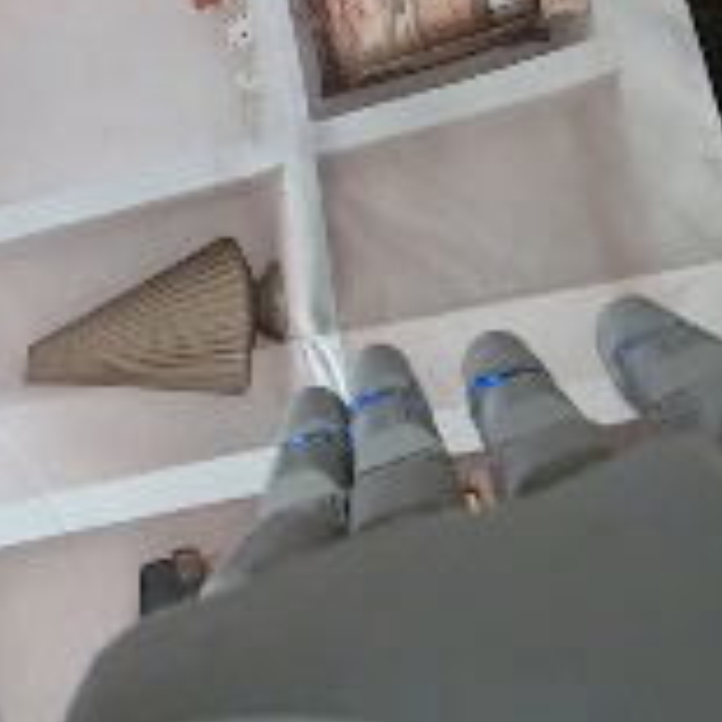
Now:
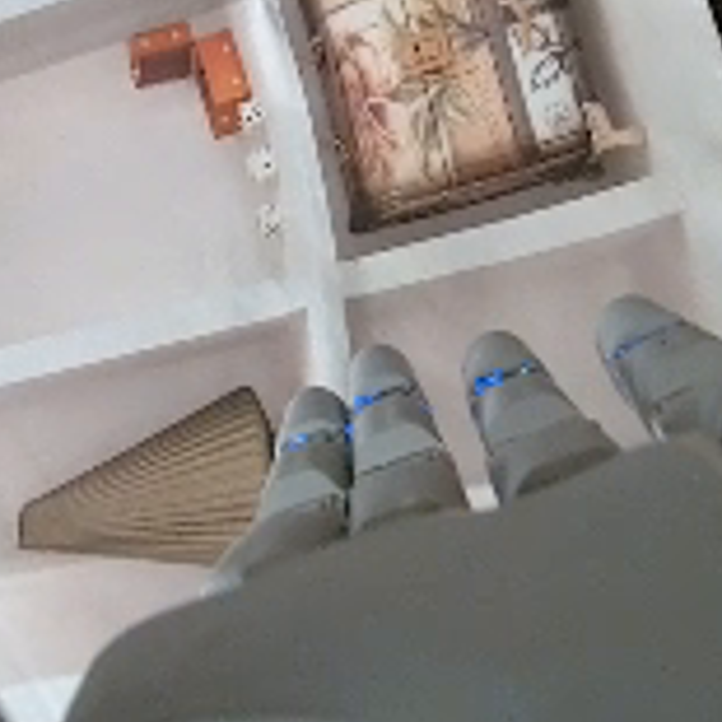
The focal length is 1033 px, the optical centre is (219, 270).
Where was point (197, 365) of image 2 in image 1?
[184, 218]
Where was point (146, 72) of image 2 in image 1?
out of view
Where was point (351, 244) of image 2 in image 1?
[323, 105]
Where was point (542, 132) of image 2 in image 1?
out of view
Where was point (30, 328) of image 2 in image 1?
[28, 187]
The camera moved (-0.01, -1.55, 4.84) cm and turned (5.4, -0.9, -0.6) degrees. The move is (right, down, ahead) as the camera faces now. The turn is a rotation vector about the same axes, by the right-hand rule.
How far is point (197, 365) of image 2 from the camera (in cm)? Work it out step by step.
Same point in image 1: (184, 218)
Lens distortion: small, but non-square pixels can throw off triangulation
Depth ≈ 47.4 cm
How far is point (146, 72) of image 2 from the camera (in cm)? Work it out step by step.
Same point in image 1: out of view, so can't triangulate
Depth ≈ 51.7 cm
